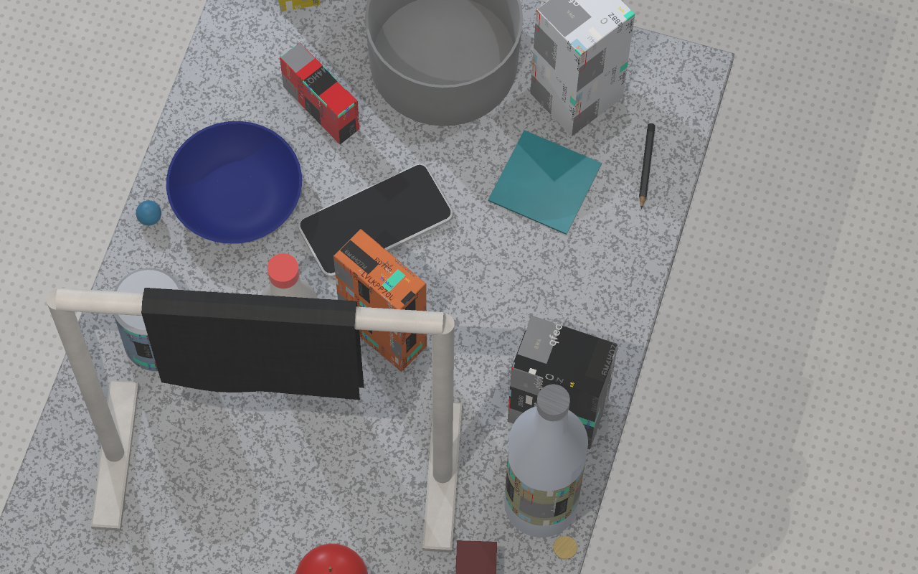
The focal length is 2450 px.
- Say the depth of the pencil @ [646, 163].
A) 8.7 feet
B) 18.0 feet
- A
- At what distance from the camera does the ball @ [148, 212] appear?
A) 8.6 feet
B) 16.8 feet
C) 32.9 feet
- A
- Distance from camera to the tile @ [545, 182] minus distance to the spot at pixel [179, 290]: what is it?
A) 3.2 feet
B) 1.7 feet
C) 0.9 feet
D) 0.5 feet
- B
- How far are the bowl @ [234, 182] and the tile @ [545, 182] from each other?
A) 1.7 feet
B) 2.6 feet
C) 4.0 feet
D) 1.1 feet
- D
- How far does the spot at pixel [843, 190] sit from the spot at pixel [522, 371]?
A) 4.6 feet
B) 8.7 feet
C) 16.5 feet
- A
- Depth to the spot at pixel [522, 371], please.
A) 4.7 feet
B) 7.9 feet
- B
